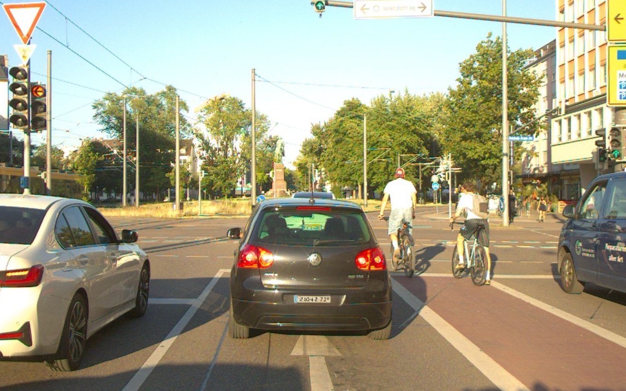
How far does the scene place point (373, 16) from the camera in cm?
2000

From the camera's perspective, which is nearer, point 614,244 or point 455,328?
point 455,328

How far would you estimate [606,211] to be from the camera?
1113cm

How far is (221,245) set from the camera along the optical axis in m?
20.6

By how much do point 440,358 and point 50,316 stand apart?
11.8 feet

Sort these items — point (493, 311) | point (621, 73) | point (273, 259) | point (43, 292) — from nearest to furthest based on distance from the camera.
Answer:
point (43, 292)
point (273, 259)
point (493, 311)
point (621, 73)

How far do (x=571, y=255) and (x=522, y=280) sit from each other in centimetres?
157

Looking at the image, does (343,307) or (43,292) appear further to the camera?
(343,307)

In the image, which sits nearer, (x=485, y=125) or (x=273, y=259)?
(x=273, y=259)

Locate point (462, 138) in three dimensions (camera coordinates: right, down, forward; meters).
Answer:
(12.65, -4.63, 63.65)

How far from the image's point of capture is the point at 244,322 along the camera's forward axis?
725 cm

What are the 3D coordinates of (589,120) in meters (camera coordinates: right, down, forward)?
(20.54, -5.32, 55.94)

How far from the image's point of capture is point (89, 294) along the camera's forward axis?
6789 millimetres

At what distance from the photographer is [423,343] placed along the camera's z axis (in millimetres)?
7865

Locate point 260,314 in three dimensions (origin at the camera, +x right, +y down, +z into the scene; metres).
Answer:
(-0.50, 1.09, 7.25)

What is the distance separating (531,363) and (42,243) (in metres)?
4.46

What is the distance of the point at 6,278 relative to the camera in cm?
560

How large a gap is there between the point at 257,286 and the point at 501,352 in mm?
2487

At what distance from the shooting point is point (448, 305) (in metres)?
10.6

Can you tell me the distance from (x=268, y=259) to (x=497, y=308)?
4114mm

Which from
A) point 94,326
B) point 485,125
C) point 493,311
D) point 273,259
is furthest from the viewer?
point 485,125

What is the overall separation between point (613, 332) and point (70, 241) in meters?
6.11

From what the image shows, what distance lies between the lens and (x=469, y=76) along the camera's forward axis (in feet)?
237
